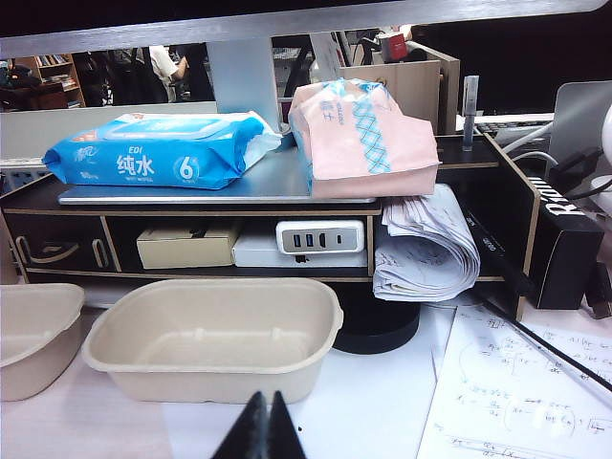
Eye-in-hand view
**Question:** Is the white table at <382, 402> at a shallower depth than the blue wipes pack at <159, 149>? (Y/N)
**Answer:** Y

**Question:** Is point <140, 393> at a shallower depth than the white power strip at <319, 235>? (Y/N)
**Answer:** Y

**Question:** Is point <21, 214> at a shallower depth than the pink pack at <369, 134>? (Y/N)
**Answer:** N

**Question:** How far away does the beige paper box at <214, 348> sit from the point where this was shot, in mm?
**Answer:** The camera is separated from the beige paper box at <214, 348> by 376 millimeters.

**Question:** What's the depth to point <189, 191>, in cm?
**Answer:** The depth of point <189, 191> is 39.6 centimeters.

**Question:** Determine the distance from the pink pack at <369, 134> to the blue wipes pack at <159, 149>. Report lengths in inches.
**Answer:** The distance from the pink pack at <369, 134> to the blue wipes pack at <159, 149> is 7.5 inches.

